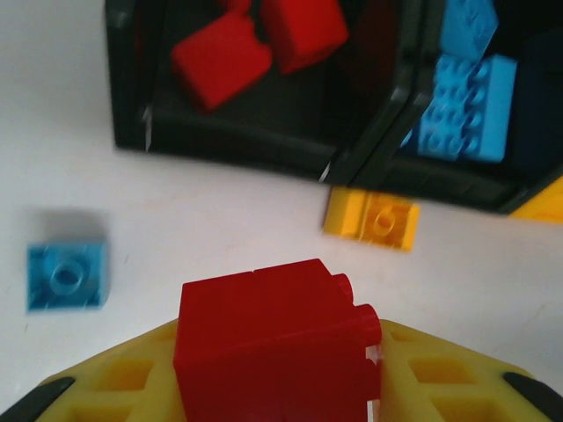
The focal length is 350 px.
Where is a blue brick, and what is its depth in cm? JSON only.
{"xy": [67, 272], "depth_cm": 16.4}
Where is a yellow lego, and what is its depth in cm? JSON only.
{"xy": [372, 217], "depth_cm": 21.3}
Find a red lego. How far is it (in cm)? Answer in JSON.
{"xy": [273, 340], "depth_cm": 6.5}
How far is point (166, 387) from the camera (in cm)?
6.1
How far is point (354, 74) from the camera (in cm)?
18.1
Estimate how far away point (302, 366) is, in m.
0.068
